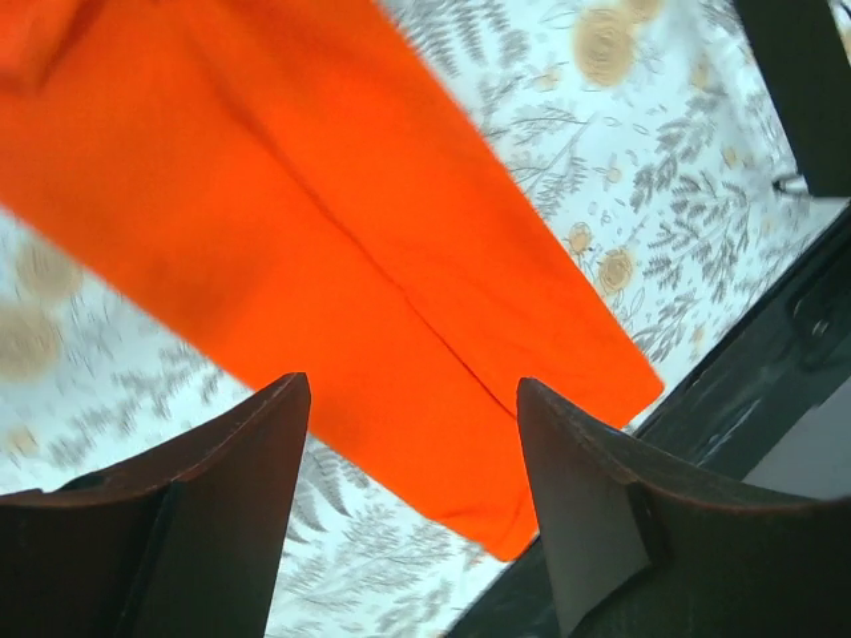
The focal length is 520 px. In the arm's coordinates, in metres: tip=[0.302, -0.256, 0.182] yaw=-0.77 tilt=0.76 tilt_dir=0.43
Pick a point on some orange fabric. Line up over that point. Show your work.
Orange fabric: pixel (255, 165)
Where the gripper would land: (323, 307)
Offset right in the picture ~ -0.034 m
Offset up in the picture ~ 0.075 m
Picture right, in the arm's axes = (cos(yaw), sin(yaw)) = (cos(-0.77), sin(-0.77)) = (0.718, -0.696)
Picture up, in the arm's axes = (-sin(yaw), cos(yaw)) = (0.696, 0.718)
Move = offset right * picture right + offset up * picture up = -0.034 * (0.718, -0.696) + 0.075 * (0.696, 0.718) = (0.028, 0.078) m
Goal = tip + move = (0.302, -0.256) + (0.028, 0.078) = (0.330, -0.178) m
Distance to move = sqrt(0.028**2 + 0.078**2) = 0.083 m
Lined up before moving (within 0.02 m)? 0.083 >= 0.02, so no
